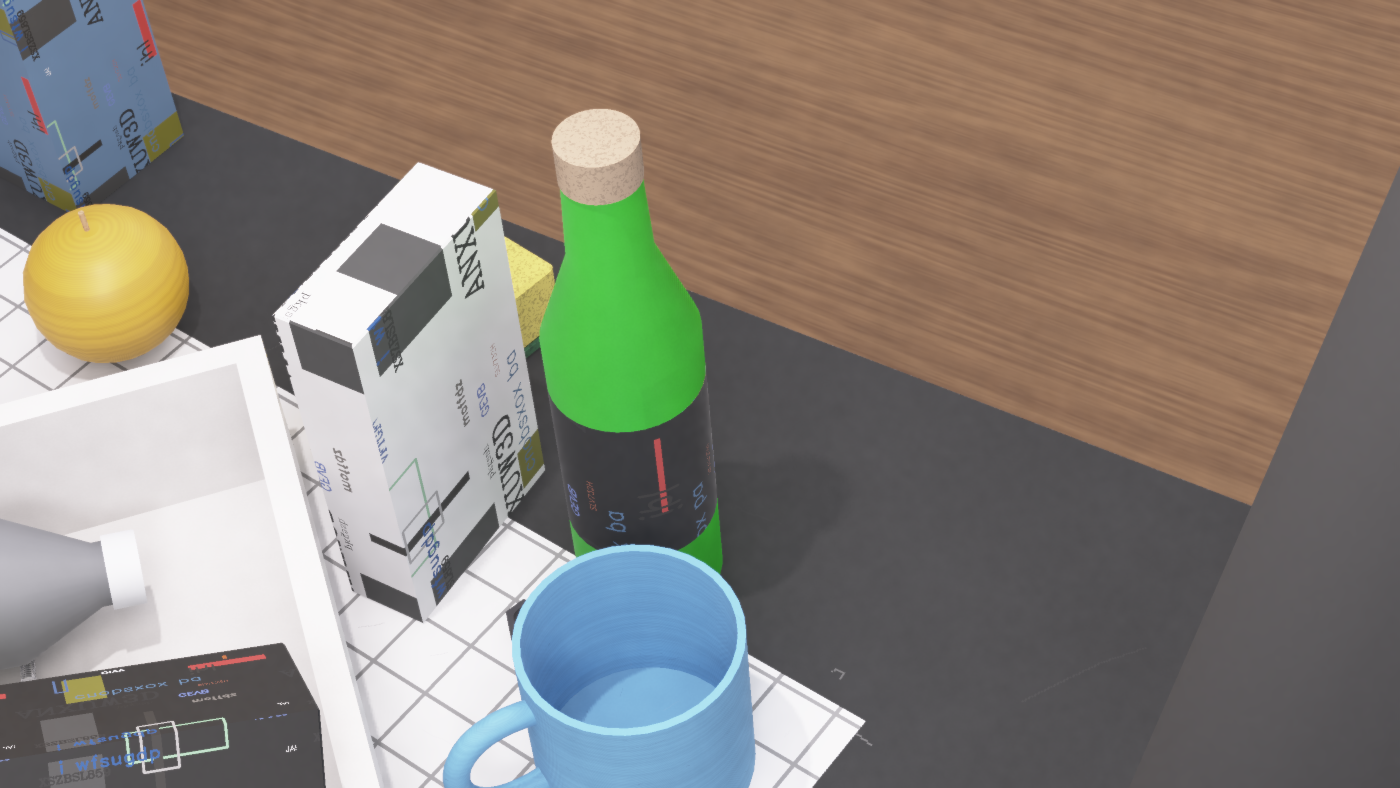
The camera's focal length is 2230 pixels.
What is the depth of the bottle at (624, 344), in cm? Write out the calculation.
Actual size ≈ 5.8 cm
Edges: (542, 352), (702, 337)
Size in pixels = √((702 − 542)² + (352 − 337)²) = 161 px
Distance from the camera = focal length × actual size / size in pixels = 2230 × 5.8 / 161 = 80.3 cm
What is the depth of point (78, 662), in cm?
90.1
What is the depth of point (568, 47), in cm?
222.1
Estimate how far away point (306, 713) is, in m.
0.715
